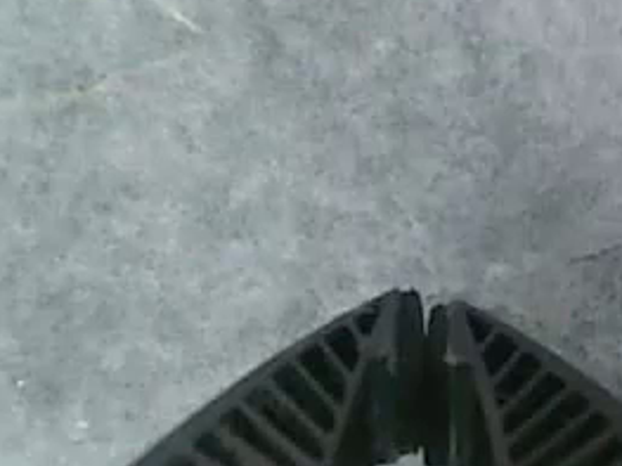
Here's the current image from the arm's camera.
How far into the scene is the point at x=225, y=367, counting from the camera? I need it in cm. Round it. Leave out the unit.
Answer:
14
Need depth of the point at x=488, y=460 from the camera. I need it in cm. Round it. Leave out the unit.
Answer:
10
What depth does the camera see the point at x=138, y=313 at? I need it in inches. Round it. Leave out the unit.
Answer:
6
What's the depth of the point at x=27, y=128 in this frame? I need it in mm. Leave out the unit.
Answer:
149
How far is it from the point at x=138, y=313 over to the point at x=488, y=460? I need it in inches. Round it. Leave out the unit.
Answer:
2
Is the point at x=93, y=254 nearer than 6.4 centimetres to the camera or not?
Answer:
no
